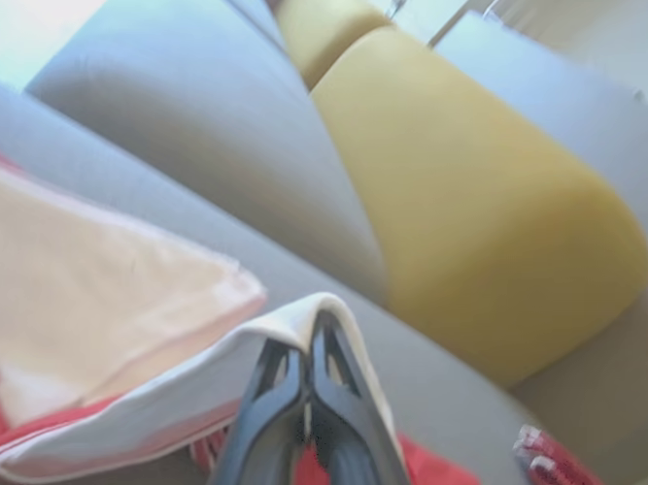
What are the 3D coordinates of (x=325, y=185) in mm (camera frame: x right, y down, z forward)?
(3, -95, 817)

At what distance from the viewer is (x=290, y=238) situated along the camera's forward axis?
654 mm

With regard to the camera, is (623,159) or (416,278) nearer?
(416,278)

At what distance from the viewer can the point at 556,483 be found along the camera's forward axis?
44.7cm

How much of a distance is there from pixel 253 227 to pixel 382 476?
56.7 cm

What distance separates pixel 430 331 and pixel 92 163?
622mm

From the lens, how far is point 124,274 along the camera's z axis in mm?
217

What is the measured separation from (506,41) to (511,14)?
1.279ft

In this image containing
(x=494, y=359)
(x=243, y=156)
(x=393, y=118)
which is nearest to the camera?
(x=243, y=156)

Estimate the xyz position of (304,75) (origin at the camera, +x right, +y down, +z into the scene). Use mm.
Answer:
(-72, -605, 1776)

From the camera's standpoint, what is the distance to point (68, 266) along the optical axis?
0.655 ft

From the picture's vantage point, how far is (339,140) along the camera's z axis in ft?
4.288

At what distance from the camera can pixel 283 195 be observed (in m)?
0.661

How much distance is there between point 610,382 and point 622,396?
29 mm

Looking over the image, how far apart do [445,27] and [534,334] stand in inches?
56.11

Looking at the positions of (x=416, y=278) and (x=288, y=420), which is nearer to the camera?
(x=288, y=420)

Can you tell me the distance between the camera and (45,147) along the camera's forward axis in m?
0.303

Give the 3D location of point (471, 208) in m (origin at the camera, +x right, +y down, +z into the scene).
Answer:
(0.247, -0.057, 0.817)

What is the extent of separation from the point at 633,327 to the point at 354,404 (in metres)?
0.923

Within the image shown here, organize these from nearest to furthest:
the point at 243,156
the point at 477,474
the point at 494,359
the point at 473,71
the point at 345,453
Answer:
1. the point at 345,453
2. the point at 477,474
3. the point at 243,156
4. the point at 494,359
5. the point at 473,71

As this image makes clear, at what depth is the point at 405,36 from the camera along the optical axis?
4.827 feet

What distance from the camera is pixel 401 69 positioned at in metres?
1.280

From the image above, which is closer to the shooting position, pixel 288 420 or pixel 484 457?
pixel 288 420
